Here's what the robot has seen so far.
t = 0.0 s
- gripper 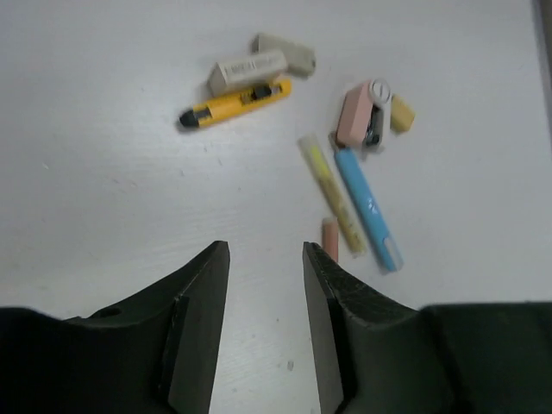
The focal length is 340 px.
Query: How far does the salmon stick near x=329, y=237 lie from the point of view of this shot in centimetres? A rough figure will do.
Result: About 29 cm.
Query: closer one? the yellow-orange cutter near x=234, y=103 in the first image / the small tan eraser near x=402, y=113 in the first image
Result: Pretty sure it's the yellow-orange cutter.
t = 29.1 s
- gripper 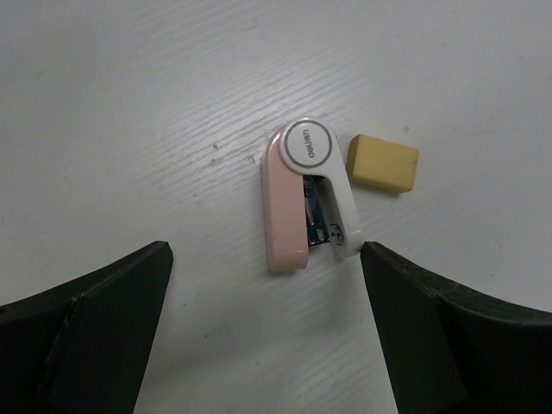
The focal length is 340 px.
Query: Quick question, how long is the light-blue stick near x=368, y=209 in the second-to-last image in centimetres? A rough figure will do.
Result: It's about 12 cm long.
